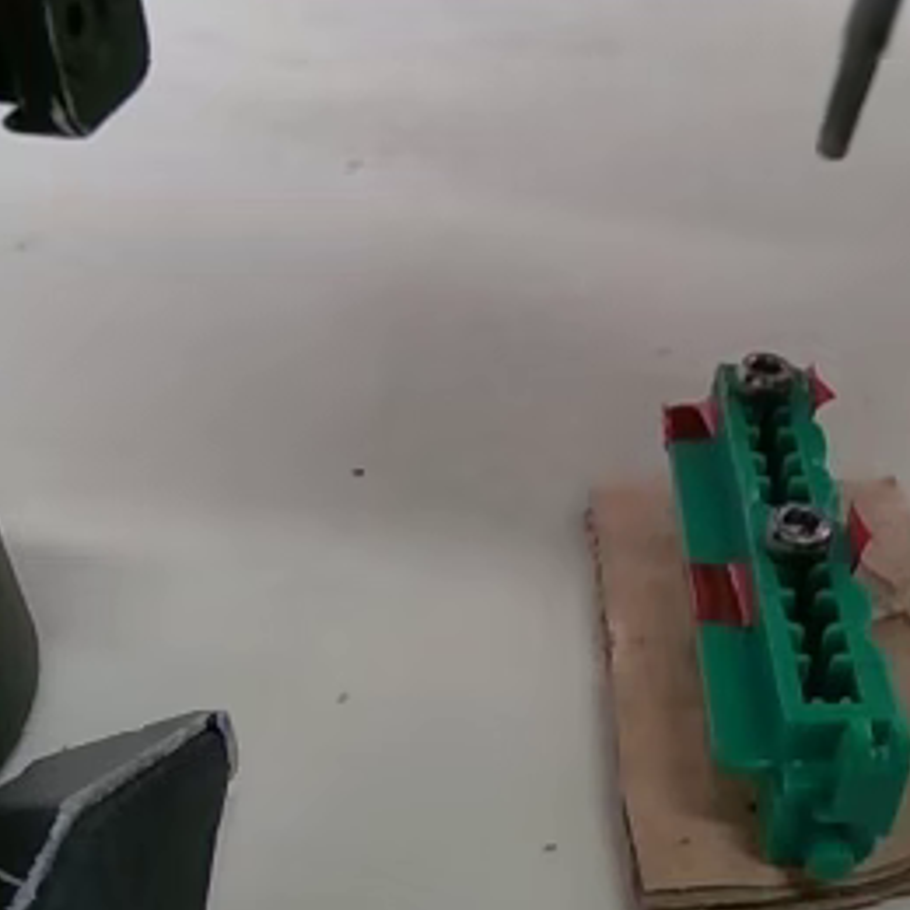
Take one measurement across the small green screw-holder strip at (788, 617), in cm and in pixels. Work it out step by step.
Real size ≈ 1.4 cm
Opposite edges: (696, 639), (867, 600)
Apparent size = √((867 - 696)² + (639 - 600)²) = 175 px
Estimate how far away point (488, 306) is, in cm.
16.1
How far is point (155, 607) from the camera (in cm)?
12.5
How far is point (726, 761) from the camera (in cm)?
10.1
